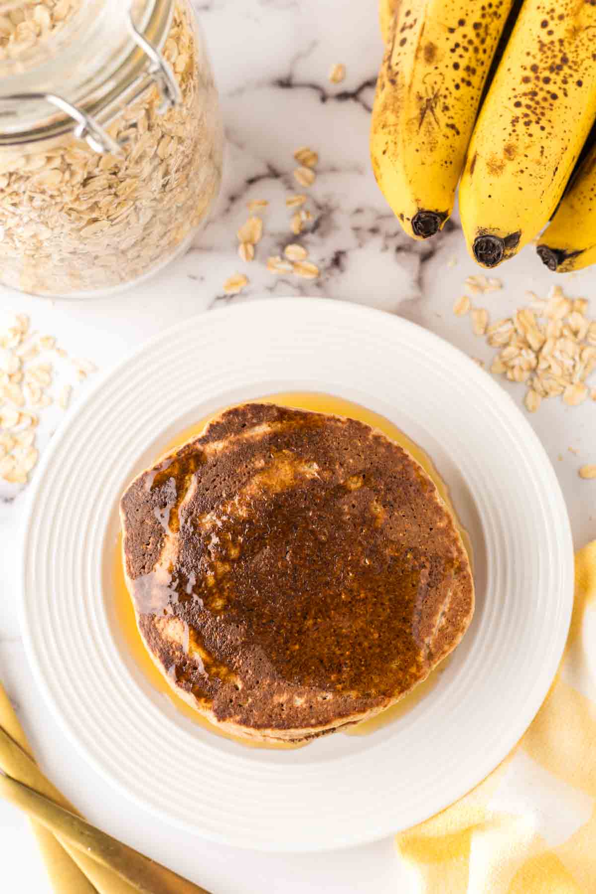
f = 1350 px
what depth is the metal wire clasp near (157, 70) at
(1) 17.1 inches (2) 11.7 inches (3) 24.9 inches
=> (1) 17.1 inches
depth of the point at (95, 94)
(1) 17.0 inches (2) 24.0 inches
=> (1) 17.0 inches
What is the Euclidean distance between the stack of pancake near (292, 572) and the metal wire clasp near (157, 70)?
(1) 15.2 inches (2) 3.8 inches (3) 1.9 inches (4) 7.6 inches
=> (4) 7.6 inches
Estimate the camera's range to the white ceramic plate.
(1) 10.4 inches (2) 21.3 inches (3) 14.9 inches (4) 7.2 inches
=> (2) 21.3 inches
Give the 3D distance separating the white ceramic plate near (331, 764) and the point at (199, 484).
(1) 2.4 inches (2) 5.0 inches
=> (2) 5.0 inches
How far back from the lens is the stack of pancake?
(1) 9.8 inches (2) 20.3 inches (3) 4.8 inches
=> (2) 20.3 inches
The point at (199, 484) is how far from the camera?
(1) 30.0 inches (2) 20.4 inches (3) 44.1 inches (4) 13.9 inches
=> (2) 20.4 inches
